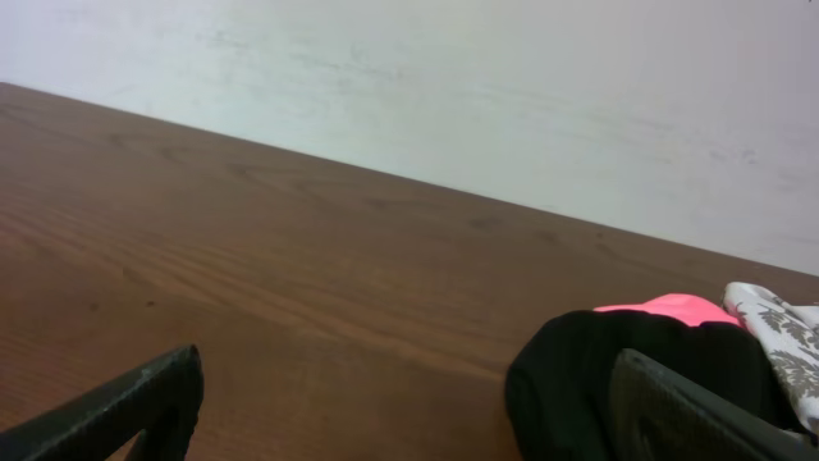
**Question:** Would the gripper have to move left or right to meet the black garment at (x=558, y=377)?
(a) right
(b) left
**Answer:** (a) right

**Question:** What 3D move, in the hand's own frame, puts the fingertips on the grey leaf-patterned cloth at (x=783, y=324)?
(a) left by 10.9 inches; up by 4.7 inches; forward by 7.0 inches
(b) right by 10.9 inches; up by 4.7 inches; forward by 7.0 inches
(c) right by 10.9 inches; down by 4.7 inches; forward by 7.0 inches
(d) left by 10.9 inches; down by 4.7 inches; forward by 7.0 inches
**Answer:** (c) right by 10.9 inches; down by 4.7 inches; forward by 7.0 inches

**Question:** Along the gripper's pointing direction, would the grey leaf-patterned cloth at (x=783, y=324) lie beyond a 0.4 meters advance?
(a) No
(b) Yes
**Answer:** (a) No

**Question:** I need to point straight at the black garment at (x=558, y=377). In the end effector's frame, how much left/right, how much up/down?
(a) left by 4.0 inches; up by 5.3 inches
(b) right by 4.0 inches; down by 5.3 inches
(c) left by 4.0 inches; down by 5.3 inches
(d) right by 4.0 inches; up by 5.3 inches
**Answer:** (b) right by 4.0 inches; down by 5.3 inches

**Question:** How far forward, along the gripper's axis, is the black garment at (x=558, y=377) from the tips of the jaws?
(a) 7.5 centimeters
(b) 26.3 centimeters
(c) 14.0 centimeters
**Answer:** (c) 14.0 centimeters

